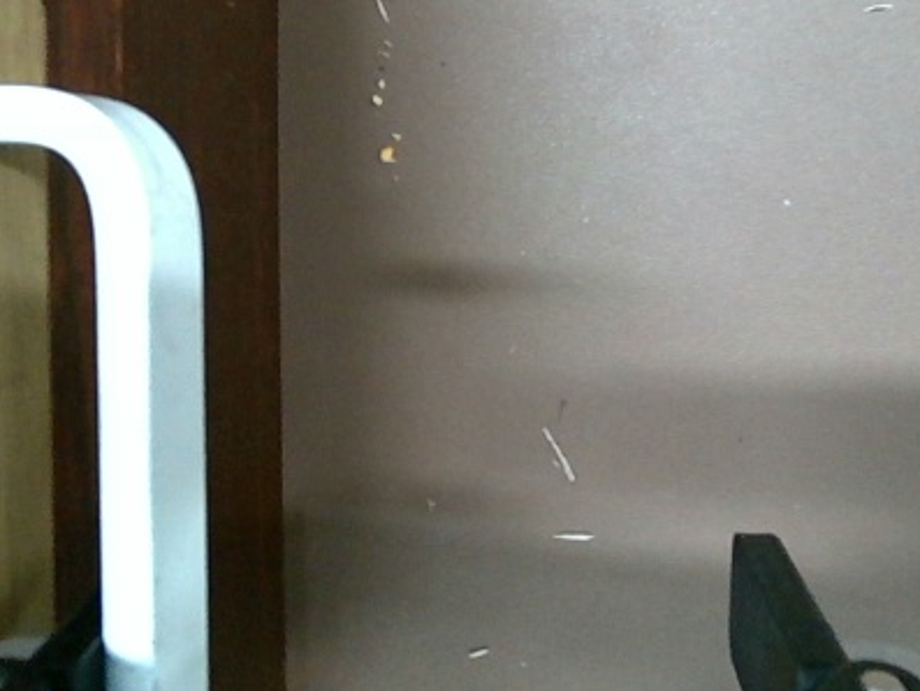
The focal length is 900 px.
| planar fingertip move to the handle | 3.9 cm left, 7.2 cm up. |
